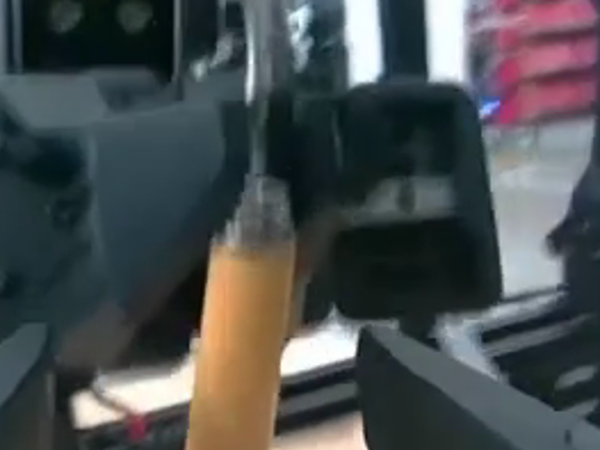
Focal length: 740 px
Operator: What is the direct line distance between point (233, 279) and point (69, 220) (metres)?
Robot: 0.041m
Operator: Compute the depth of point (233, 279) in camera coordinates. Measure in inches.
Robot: 4.2in
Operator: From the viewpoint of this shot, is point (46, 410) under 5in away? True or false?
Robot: True
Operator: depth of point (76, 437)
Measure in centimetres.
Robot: 61.4cm
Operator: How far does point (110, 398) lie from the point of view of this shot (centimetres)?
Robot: 70.5cm
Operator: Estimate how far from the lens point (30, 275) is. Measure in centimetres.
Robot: 13.6cm
